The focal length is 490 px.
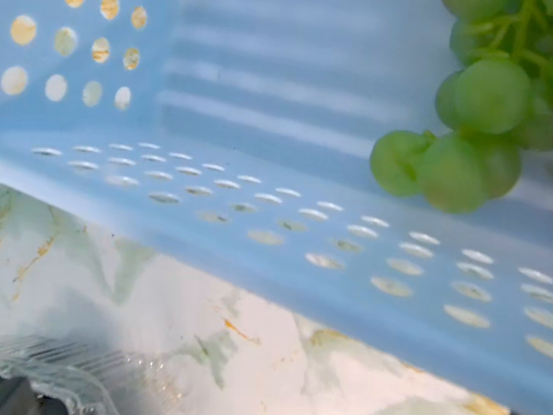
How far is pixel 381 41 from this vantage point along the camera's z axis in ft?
0.531

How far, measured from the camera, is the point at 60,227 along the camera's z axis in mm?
226

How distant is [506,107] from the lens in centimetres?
12.3

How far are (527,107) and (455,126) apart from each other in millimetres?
19

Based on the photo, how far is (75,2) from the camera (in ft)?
0.500

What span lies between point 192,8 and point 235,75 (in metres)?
0.033

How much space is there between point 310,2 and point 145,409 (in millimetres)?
166

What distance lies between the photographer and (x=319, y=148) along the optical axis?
0.571 feet

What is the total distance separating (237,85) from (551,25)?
0.105 m

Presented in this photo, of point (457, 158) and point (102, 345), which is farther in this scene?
point (102, 345)

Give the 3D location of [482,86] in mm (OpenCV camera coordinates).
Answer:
(52, -29, 123)

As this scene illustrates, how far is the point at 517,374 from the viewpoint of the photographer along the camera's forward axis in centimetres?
7.9

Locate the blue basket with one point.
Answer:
(216, 190)

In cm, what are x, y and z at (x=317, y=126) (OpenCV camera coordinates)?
(1.5, -2.8, 17.4)

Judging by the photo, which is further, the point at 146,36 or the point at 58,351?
the point at 58,351

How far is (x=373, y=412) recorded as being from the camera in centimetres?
17.7

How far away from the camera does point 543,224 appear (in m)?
0.147

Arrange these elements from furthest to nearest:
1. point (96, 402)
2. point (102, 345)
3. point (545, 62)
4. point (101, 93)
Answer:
1. point (102, 345)
2. point (96, 402)
3. point (101, 93)
4. point (545, 62)
